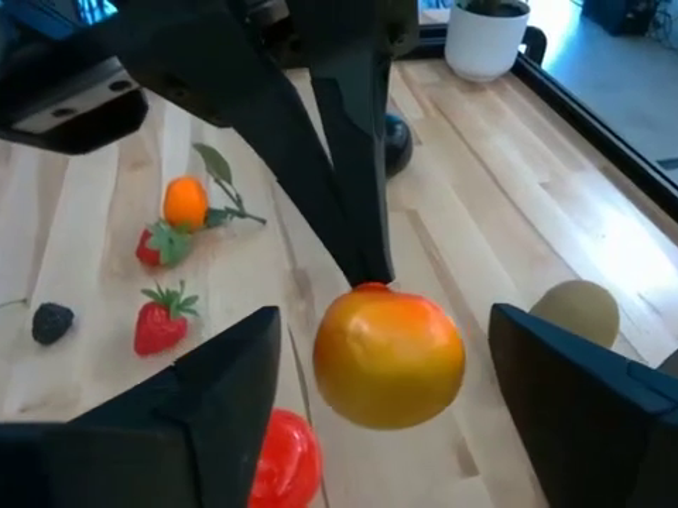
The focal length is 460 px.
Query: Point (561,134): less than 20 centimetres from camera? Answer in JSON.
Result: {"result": false}
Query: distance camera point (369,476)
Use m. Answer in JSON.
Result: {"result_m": 0.254}
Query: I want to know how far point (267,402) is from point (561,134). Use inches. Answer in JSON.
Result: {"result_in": 20.3}
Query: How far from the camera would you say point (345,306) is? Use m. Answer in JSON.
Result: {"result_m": 0.094}
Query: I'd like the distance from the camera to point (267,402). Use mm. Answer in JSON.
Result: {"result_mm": 94}
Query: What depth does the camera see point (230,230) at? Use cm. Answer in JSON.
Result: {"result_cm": 38.6}
